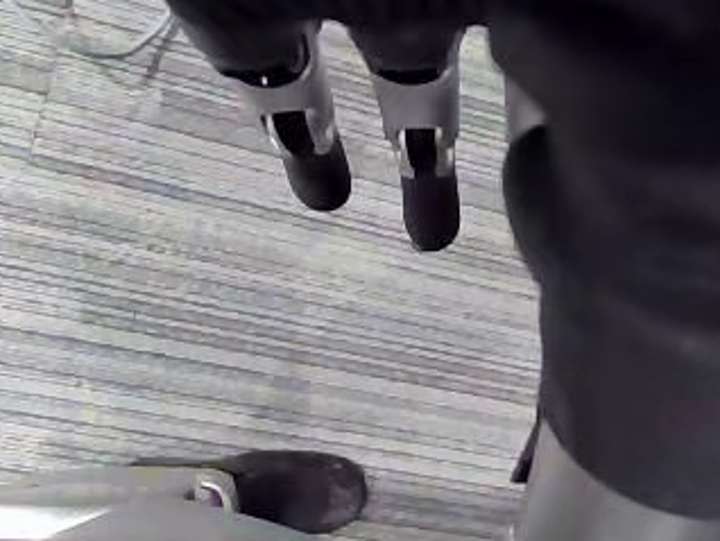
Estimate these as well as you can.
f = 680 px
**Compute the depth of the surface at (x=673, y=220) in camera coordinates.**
5.7 centimeters.

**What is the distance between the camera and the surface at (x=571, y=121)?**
5.8 centimeters.

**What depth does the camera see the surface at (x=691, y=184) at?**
5.3 centimeters.

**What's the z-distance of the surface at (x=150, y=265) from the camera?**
59.0 centimeters.

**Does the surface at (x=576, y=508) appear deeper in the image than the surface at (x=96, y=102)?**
No.

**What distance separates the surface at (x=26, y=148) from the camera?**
60.2 centimeters.

